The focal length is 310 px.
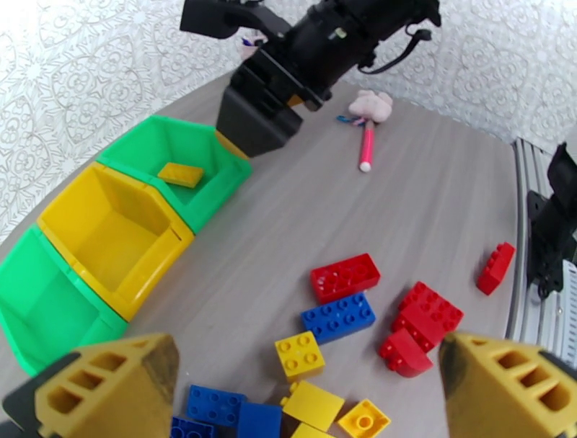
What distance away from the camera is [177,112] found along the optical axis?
56.1 cm

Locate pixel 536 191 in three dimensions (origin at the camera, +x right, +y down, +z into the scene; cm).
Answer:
(42.5, -3.2, 41.3)

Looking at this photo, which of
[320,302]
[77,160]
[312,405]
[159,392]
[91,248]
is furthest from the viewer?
[77,160]

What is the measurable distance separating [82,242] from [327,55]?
0.373 m

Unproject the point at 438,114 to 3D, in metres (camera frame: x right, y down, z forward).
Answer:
(0.292, -0.202, 0.571)

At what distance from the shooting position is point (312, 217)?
0.367 meters

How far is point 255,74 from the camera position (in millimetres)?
189

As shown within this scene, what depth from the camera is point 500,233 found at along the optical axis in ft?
1.151

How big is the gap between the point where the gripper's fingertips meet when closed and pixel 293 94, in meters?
0.165

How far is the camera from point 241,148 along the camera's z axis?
8.86 inches

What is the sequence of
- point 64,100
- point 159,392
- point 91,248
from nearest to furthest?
point 159,392, point 91,248, point 64,100

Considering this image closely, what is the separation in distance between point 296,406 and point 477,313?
0.216m

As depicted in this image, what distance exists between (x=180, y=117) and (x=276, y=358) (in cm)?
48.1

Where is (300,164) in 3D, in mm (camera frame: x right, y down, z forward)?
(-1, -66, 437)

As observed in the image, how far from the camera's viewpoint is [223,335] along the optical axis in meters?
0.262

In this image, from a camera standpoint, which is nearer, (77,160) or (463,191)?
(463,191)

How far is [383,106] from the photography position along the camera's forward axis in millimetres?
502

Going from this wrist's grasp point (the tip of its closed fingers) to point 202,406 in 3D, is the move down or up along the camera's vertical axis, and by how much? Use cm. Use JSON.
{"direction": "down", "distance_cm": 11.4}

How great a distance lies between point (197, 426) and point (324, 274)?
18.9 cm

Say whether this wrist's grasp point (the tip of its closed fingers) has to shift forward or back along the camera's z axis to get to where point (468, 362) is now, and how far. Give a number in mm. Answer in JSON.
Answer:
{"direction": "back", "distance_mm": 19}

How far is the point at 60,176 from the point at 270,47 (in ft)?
1.685

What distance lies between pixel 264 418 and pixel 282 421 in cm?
2.7

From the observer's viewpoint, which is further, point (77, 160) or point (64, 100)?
point (77, 160)

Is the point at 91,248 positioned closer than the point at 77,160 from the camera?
Yes

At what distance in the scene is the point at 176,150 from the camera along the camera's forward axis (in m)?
0.416

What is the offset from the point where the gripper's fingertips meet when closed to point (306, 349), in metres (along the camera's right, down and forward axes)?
(0.001, 0.062, 0.129)

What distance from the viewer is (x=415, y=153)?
0.464 metres
